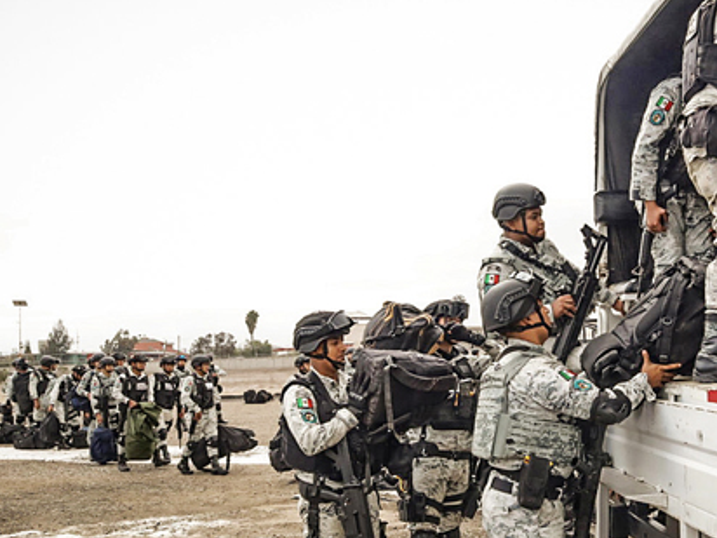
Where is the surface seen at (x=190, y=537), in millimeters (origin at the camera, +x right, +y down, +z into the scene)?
(-1585, 2573, 8645)

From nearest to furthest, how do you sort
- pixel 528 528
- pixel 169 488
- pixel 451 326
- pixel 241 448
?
pixel 528 528, pixel 451 326, pixel 169 488, pixel 241 448

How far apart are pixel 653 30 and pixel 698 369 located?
2138 millimetres

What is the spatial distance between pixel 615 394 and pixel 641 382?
0.13m

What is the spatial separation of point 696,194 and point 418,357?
1.82 metres

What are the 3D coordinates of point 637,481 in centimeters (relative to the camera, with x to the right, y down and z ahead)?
(120, 92, 366)

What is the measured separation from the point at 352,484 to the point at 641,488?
1543mm

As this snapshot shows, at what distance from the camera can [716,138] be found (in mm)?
3416

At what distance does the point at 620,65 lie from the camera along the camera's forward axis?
16.8 ft

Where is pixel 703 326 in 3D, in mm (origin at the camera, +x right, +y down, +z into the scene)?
(1476, 243, 3622)

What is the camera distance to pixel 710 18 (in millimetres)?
3606

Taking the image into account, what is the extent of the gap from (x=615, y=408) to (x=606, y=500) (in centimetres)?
104

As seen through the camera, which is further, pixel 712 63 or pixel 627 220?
pixel 627 220

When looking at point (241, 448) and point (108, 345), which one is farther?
point (108, 345)

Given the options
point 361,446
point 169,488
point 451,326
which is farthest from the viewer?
point 169,488

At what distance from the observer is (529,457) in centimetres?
356

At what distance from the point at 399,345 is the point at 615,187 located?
1.65 metres

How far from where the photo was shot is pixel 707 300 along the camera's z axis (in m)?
3.48

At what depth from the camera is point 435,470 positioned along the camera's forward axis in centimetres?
536

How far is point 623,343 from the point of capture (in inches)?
153

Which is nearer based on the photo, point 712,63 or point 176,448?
point 712,63

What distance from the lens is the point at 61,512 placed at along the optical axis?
34.5 ft

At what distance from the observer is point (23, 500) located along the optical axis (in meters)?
11.5
